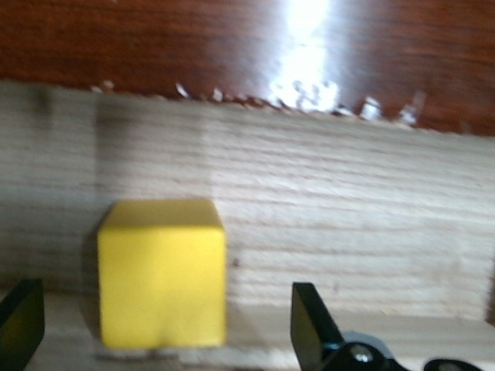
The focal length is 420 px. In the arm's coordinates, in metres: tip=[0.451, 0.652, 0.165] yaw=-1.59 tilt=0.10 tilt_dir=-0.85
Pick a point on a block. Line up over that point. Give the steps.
Block: at (162, 269)
Spot straight below the gripper: (171, 290)
Gap right in the image ≈ -0.004 m
Gap up in the image ≈ 0.008 m
Image right, in the arm's axes = (cos(yaw), sin(yaw)) = (cos(-1.59), sin(-1.59)) = (-0.019, -1.000)
Image up, in the arm's axes = (-sin(yaw), cos(yaw)) = (1.000, -0.019)
Move = gap right × image right + gap up × image up = -0.004 × (-0.019, -1.000) + 0.008 × (1.000, -0.019) = (0.008, 0.004) m
New position = tip + move = (0.451, 0.652) + (0.008, 0.004) = (0.459, 0.656) m
Length of the move = √(0.008² + 0.004²) = 0.009 m
Lined up before moving (within 0.02 m)? 0.009 < 0.02, so yes
